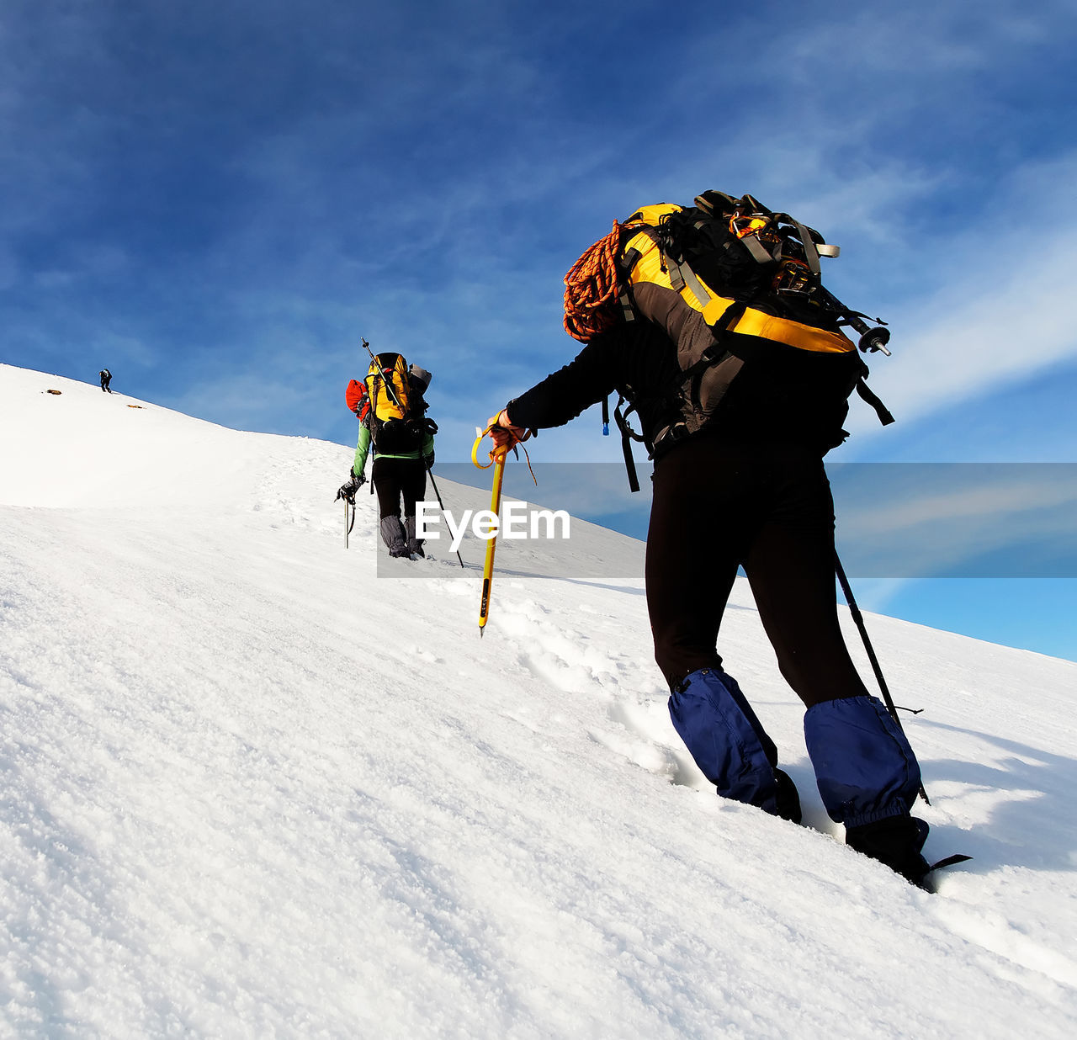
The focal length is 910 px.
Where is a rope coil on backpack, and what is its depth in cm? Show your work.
Position in the image: (593, 289)
Opposite edges: (579, 339), (614, 220)
Span in pixels = √((614 − 579)² + (339 − 220)²) = 124 px
True span ≈ 28.0 cm
Depth = focal length × true span / span in pixels = 910 × 28.0 / 124 = 205.5 cm
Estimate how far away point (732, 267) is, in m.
1.81
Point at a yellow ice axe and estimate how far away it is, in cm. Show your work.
Position in the image: (496, 511)
Opposite edges: (480, 635), (491, 427)
Span in pixels = √((491 − 480)² + (635 − 427)²) = 208 px
True span ≈ 58.3 cm
Depth = focal length × true span / span in pixels = 910 × 58.3 / 208 = 255.1 cm
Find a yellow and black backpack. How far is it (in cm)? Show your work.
Position in the image: (723, 305)
Opposite edges: (577, 262), (884, 350)
Span in pixels = √((884 − 577)² + (350 − 262)²) = 319 px
True span ≈ 64.8 cm
Depth = focal length × true span / span in pixels = 910 × 64.8 / 319 = 184.9 cm
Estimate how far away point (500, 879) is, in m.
1.36
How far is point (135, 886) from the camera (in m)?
1.21
